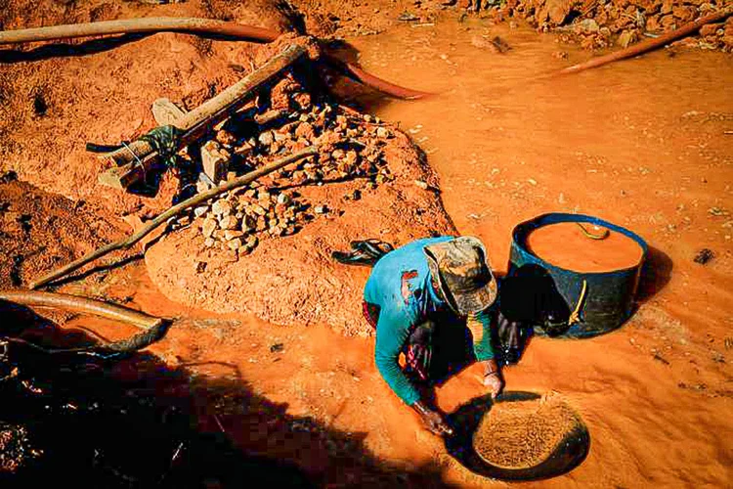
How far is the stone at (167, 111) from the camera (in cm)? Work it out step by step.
Edge pixels: (151, 111), (187, 111)
Physical span ≈ 34.5 cm
Span in pixels = 187 − 151 = 36 px
Focal length ≈ 480 px
Distance = focal length × physical span / span in pixels = 480 × 34.5 / 36 = 460.0 cm
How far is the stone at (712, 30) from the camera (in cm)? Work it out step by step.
Edge pixels: (699, 31), (723, 28)
Physical span ≈ 39.3 cm
Span in pixels = √((723 − 699)² + (31 − 28)²) = 24 px
Distance = focal length × physical span / span in pixels = 480 × 39.3 / 24 = 786.0 cm
